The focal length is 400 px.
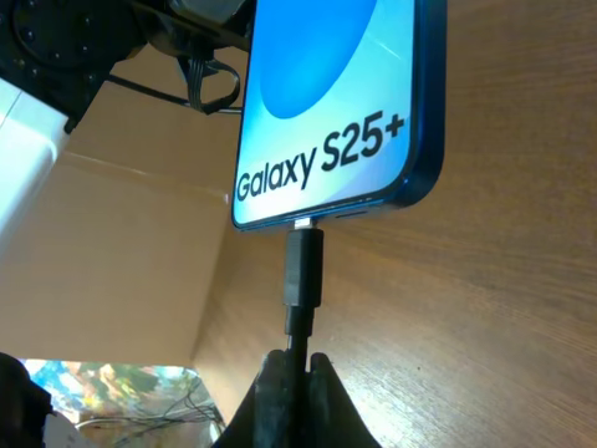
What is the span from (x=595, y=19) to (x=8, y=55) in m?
0.406

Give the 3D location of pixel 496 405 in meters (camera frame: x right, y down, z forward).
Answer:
(0.158, 0.144, 0.317)

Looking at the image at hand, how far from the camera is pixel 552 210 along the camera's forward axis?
0.313 m

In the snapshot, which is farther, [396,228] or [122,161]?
[122,161]

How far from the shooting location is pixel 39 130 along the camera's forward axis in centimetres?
21.7

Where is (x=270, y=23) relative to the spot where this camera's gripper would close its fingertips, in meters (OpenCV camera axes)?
(-0.010, -0.098, 0.033)

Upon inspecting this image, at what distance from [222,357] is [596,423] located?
0.640 meters

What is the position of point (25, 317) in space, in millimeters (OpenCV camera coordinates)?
(-524, 181, 778)

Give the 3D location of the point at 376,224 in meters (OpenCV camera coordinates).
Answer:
(0.094, 0.001, 0.485)

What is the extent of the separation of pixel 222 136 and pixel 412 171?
2.781 ft

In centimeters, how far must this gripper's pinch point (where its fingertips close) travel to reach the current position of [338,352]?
42.0

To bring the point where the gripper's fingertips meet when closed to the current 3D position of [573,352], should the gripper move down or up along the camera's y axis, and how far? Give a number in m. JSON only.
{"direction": "down", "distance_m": 0.056}

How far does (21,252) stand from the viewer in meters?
0.754

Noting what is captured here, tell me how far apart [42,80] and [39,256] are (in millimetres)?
680

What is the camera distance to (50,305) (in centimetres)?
79.3

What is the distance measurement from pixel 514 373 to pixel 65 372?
2.293 metres

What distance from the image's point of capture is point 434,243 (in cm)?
40.5

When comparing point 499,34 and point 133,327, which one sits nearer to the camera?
point 499,34

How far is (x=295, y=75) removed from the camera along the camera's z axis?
0.355ft

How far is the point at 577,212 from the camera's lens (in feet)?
0.974

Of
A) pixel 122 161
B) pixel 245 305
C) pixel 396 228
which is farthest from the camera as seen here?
pixel 122 161

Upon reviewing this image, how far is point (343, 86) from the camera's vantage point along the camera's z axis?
0.293 ft

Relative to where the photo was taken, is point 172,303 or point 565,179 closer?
point 565,179

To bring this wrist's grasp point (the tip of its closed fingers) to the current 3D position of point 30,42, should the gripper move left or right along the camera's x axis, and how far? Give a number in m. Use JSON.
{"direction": "left", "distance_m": 0.135}

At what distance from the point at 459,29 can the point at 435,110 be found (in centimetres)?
44.1

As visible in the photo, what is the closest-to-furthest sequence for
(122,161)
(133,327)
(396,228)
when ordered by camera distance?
(396,228) → (122,161) → (133,327)

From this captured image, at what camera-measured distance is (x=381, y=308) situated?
449 mm
